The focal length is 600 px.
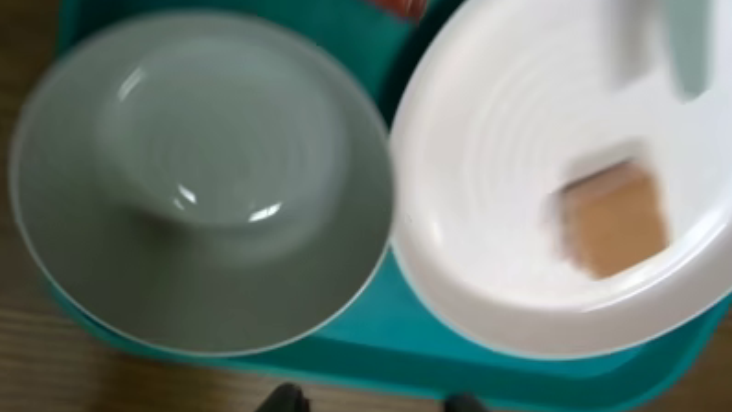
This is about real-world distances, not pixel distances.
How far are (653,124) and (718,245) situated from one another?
0.072 m

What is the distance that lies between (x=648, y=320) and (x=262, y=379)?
0.610ft

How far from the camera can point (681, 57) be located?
0.202 meters

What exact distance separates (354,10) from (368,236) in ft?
0.270

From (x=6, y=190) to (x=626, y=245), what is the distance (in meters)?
0.249

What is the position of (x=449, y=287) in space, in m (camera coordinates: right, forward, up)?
(0.037, 0.265, -0.036)

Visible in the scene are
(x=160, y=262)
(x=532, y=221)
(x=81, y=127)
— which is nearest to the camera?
(x=81, y=127)

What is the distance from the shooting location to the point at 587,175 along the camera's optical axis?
255mm

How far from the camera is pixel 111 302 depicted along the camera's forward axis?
0.211 m

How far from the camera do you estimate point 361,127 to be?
0.212 metres

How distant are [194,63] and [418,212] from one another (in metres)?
0.105

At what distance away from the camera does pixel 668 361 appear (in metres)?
0.296

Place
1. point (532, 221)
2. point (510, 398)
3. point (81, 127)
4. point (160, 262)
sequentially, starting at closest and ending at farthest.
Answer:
point (81, 127), point (160, 262), point (532, 221), point (510, 398)

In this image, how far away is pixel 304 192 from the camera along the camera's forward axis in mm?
243

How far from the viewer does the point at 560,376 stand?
0.306 metres

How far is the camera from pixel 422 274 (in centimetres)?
25.3

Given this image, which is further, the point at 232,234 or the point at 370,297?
the point at 370,297

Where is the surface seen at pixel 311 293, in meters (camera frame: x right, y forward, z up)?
(-0.021, 0.232, -0.034)

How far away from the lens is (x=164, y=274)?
0.760 ft

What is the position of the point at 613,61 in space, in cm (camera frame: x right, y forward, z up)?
(9.8, 23.3, 5.7)

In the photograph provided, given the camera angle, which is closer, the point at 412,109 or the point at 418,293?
the point at 412,109

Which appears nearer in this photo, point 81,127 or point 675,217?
point 81,127

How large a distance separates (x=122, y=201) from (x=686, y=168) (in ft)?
0.773
